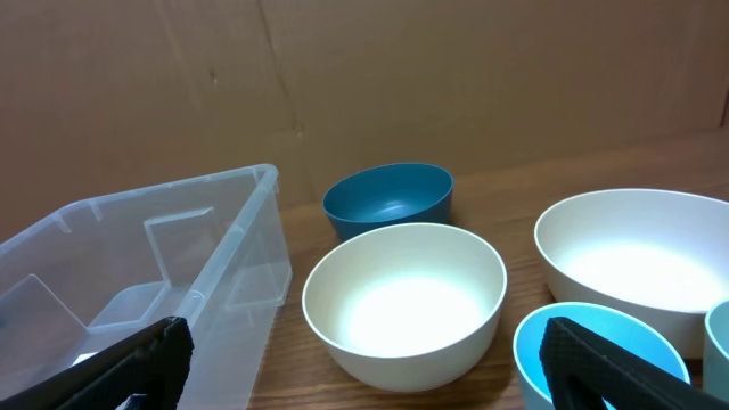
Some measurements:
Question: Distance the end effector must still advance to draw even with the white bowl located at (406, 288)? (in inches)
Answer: 9.4 inches

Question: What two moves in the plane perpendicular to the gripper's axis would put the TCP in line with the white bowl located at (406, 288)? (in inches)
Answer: Right 1.8 inches, down 6.5 inches

